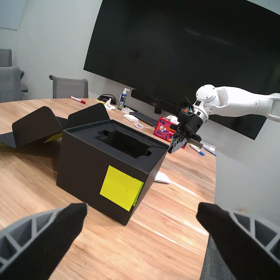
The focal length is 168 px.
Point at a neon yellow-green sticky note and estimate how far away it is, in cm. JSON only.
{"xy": [121, 190], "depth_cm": 34.9}
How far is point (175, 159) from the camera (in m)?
0.870
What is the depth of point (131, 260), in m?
0.318
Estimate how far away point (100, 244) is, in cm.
32.5
